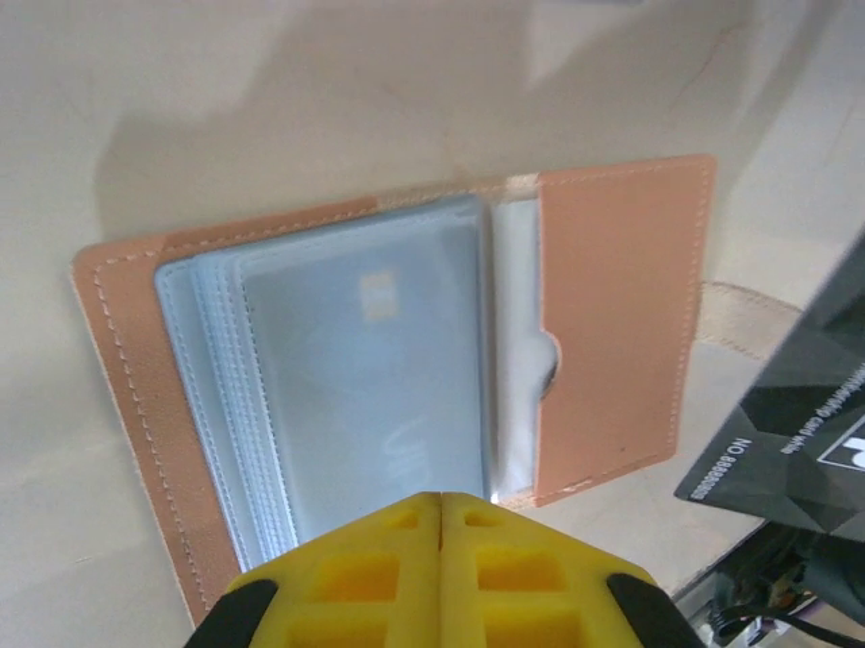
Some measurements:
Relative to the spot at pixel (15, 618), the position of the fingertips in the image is higher.
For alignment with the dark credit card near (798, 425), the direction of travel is right.
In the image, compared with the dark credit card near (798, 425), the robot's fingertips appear lower.
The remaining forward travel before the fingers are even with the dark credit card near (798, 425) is 0.7 in.
